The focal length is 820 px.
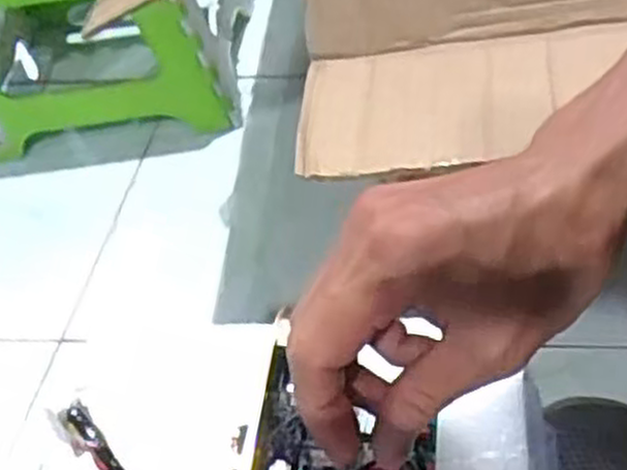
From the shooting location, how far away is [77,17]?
118.0 centimetres

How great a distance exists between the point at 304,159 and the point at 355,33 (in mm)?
100

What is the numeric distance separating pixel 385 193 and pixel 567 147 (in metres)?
0.066

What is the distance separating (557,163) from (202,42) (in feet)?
2.411

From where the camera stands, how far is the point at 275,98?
104.0cm

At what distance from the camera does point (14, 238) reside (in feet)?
3.134

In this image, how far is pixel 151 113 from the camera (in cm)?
98.9

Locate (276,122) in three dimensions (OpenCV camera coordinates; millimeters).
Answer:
(-41, -137, 1024)

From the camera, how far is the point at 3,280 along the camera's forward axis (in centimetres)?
91.8

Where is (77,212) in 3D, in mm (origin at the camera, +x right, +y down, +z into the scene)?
(-248, -25, 945)

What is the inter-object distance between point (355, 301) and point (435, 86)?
0.831 ft

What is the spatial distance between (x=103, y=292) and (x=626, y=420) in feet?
1.719

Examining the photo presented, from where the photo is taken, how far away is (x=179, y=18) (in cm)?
92.0

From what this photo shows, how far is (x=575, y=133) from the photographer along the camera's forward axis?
27.4cm

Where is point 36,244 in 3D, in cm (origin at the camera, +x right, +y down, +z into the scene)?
(-28.8, 1.0, 93.8)

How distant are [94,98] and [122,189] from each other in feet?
0.391

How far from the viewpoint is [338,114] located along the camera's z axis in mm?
463

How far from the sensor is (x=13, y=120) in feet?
3.265
